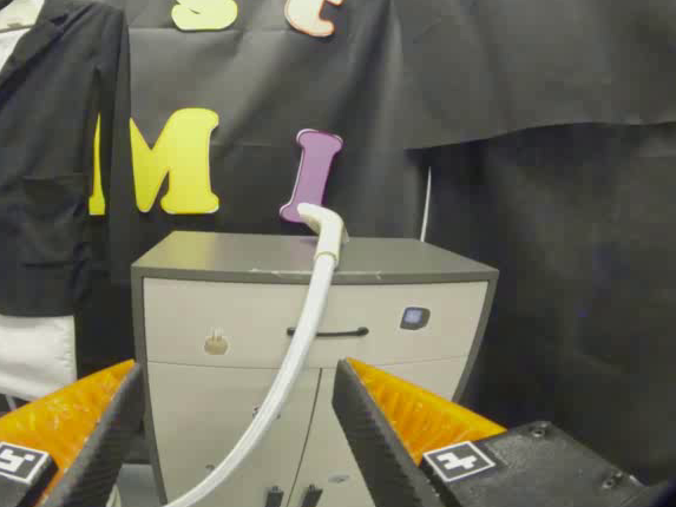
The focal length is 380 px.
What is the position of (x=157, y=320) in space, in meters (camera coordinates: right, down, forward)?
(-0.216, 0.099, 0.425)

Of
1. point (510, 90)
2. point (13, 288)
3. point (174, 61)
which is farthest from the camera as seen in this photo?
point (174, 61)

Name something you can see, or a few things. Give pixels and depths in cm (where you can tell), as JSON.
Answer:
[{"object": "dark tailored jacket", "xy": [10, 166], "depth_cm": 39.1}, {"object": "pale hanger", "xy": [19, 7]}, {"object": "white steamer hose", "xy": [281, 379]}]

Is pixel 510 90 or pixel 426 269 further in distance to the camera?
pixel 510 90

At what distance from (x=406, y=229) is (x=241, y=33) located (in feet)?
2.619

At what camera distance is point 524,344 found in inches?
28.11

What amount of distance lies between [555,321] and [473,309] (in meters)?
0.270

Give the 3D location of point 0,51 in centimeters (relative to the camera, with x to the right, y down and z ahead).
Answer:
(-53.5, -38.4, 34.5)

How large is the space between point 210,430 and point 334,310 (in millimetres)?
279

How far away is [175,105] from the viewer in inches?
34.13

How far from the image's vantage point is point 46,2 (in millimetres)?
357

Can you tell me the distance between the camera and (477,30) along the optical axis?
2.148 ft

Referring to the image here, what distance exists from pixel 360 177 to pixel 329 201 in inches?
4.62

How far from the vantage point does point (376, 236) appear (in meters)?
1.093

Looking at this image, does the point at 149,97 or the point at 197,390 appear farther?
the point at 149,97

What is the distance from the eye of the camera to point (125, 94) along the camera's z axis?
20.49 inches

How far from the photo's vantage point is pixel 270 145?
0.974 metres

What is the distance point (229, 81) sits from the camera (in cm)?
89.9
